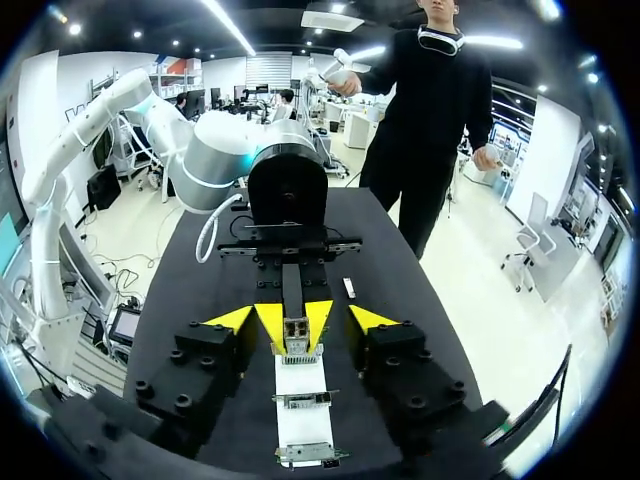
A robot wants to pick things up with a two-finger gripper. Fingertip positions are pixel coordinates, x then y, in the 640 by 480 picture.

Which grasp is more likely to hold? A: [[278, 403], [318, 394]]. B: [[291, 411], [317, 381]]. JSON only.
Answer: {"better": "B", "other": "finger_hits_object"}

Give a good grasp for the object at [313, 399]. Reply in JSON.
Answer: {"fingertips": [[301, 386], [301, 411]]}

